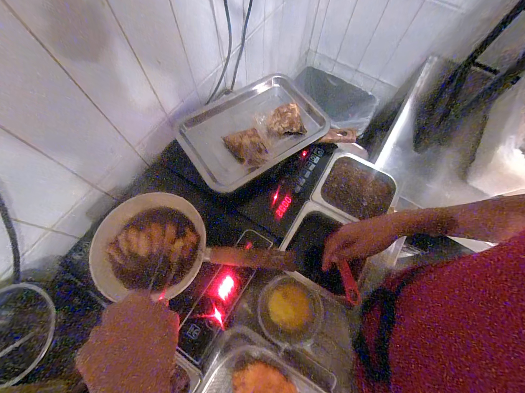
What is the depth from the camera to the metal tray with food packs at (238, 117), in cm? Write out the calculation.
Opposite edges: (193, 166), (307, 95)
True size parallel to the image plane ≈ 30.5 cm
Apparent size = √((307 − 193)² + (166 − 95)²) = 134 px
Focal length ≈ 230 px
Distance = focal length × true size ÷ apparent size = 230 × 30.5 ÷ 134 = 52.4 cm
